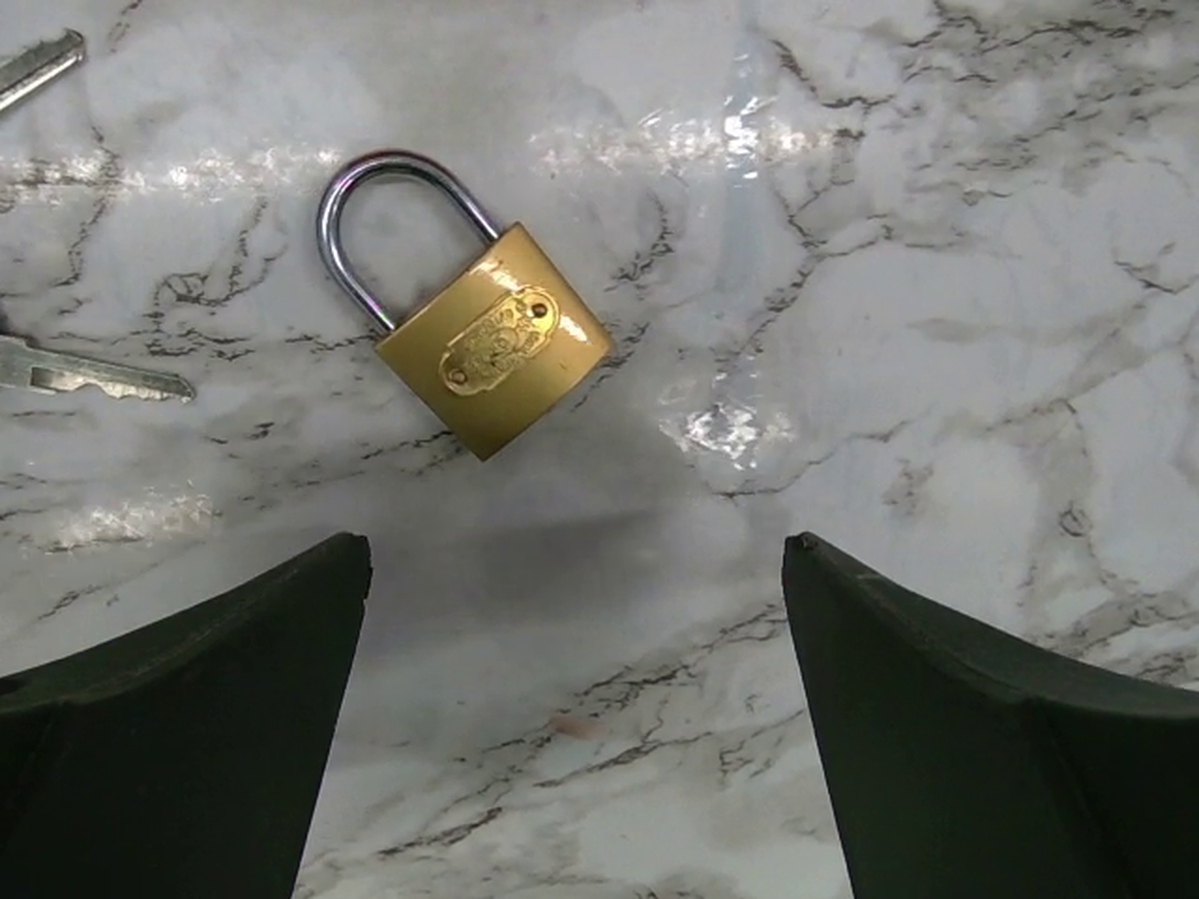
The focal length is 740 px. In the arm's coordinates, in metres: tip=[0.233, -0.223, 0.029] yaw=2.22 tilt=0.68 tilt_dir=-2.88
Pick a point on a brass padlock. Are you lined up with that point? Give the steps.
Brass padlock: pixel (506, 341)
Where the gripper would land if lowered vertically: (552, 521)
Error right in the picture: about -0.011 m
Error up in the picture: about 0.041 m
Picture right, in the arm's axes = (cos(yaw), sin(yaw)) = (cos(2.22), sin(2.22)) = (-0.605, 0.797)
Picture up, in the arm's axes = (-sin(yaw), cos(yaw)) = (-0.797, -0.605)
Move = error right * picture right + error up * picture up = -0.011 * (-0.605, 0.797) + 0.041 * (-0.797, -0.605) = (-0.026, -0.034) m
Goal = tip + move = (0.233, -0.223) + (-0.026, -0.034) = (0.207, -0.257) m
Distance to move = sqrt((-0.026)^2 + (-0.034)^2) = 0.043 m
Lined up (within 0.02 m)? 0.043 >= 0.02, so no
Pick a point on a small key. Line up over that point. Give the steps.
Small key: pixel (34, 369)
Where the gripper would land if lowered vertically: (552, 521)
Error right in the picture: about -0.094 m
Error up in the picture: about 0.038 m
Picture right, in the arm's axes = (cos(yaw), sin(yaw)) = (cos(2.22), sin(2.22)) = (-0.605, 0.797)
Picture up, in the arm's axes = (-sin(yaw), cos(yaw)) = (-0.797, -0.605)
Move = error right * picture right + error up * picture up = -0.094 * (-0.605, 0.797) + 0.038 * (-0.797, -0.605) = (0.027, -0.098) m
Goal = tip + move = (0.233, -0.223) + (0.027, -0.098) = (0.260, -0.321) m
Distance to move = sqrt(0.027^2 + (-0.098)^2) = 0.102 m
Already lined up (within 0.02 m)? 0.102 >= 0.02, so no
